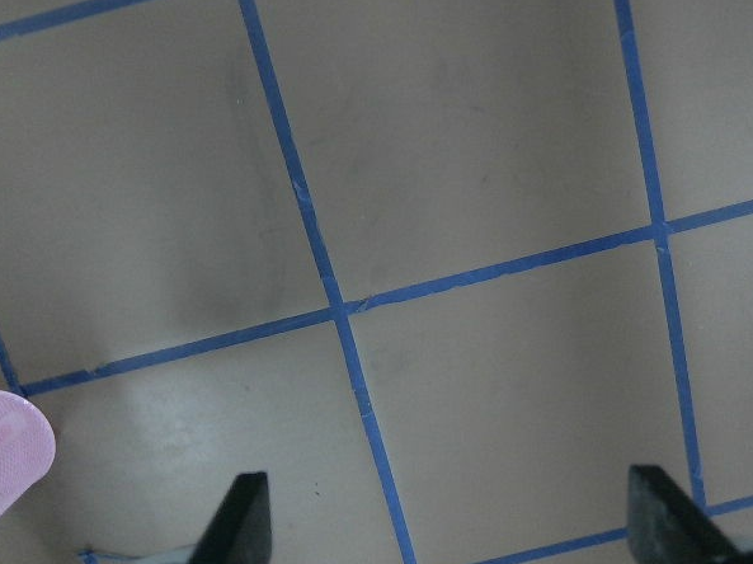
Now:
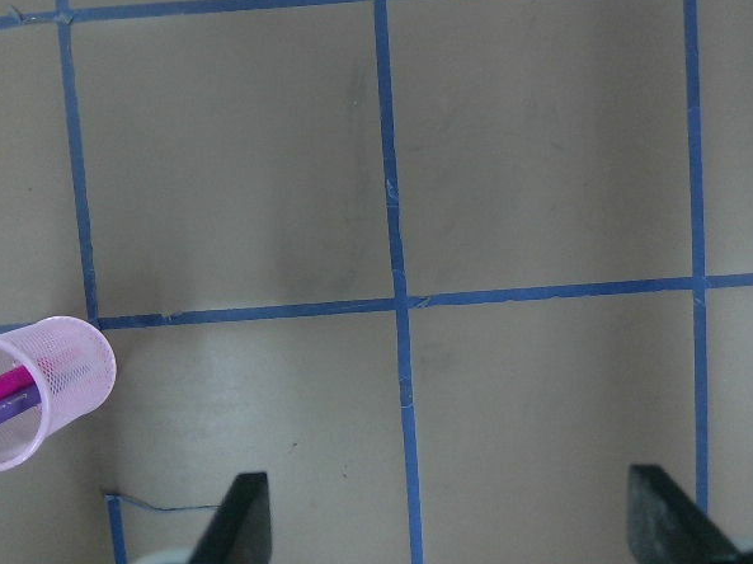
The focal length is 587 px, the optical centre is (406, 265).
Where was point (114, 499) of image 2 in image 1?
[89, 557]
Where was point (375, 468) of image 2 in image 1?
[347, 481]
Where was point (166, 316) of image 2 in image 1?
[91, 371]
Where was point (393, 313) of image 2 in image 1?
[331, 323]
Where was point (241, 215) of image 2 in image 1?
[143, 250]
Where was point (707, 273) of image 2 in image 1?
[667, 218]
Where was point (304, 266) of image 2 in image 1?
[224, 291]
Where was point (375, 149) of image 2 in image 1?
[273, 149]
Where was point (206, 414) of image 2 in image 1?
[159, 461]
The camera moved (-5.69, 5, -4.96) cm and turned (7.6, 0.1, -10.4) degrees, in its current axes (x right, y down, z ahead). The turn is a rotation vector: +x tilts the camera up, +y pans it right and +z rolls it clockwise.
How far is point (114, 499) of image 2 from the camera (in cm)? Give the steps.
Match in image 1: (89, 557)
Lens distortion: small
With the camera's turn undone = (89, 557) rotated by (-7.6, -0.1, 10.4) degrees = (6, 592)
Disparity in x = 6 - 114 = -108 px
Pixels from centre = 6 - 406 = -400 px
Depth = (focal length × move right - pixels from centre × move ahead) / disparity = (587 × (-5.69) - (-400) × (-4.96)) / (-108) = (-3340.03 - 1984) / (-108) = -5324.03 / (-108) = 49.3 cm
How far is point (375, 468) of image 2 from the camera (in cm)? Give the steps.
Match in image 1: (347, 481)
Lens distortion: small
With the camera's turn undone = (347, 481) rotated by (-7.6, -0.1, 10.4) degrees = (295, 559)
Disparity in y = 559 - 468 = 91 px
Pixels from centre = 559 - 265 = 294 px
Depth = (focal length × move down - pixels from centre × move ahead) / disparity = (587 × 5 - 294 × (-4.96)) / 91 = (2935 - (-1458.24)) / 91 = 4393.24 / 91 = 48.3 cm
